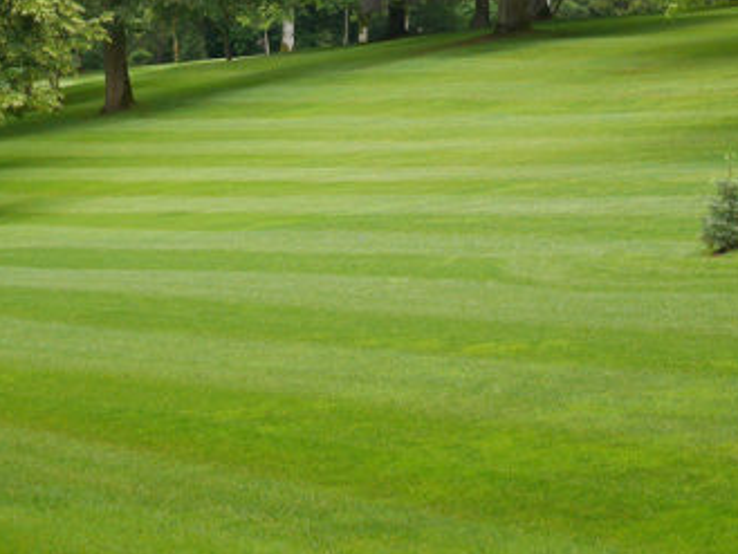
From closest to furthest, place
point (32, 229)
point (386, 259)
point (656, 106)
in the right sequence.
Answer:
point (386, 259)
point (32, 229)
point (656, 106)

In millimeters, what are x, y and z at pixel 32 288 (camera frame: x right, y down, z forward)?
(-4018, 130, 17746)

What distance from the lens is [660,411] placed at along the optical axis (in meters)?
9.96

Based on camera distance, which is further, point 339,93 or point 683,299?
point 339,93

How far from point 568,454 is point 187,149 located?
28.0 metres

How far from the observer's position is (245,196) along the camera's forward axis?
26.7 metres

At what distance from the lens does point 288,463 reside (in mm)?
9334

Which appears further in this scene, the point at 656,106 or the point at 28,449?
the point at 656,106

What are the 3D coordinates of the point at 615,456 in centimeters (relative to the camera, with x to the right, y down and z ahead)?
(150, 109, 906)

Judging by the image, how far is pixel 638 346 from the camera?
39.4ft

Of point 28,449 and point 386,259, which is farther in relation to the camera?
point 386,259

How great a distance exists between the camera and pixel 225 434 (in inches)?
399

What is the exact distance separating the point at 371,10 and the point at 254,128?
3599 cm

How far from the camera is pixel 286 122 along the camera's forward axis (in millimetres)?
39842

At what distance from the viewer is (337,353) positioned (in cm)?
1253

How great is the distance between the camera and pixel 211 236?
846 inches

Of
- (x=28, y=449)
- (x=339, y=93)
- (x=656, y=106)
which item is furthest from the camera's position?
(x=339, y=93)

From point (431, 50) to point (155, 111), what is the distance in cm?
1238

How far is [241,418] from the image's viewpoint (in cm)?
1054

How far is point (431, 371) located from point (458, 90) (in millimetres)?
30923

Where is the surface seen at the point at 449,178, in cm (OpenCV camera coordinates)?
(142, -174, 2604)

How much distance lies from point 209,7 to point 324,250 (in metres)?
30.4

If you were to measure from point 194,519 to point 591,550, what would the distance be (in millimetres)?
2229
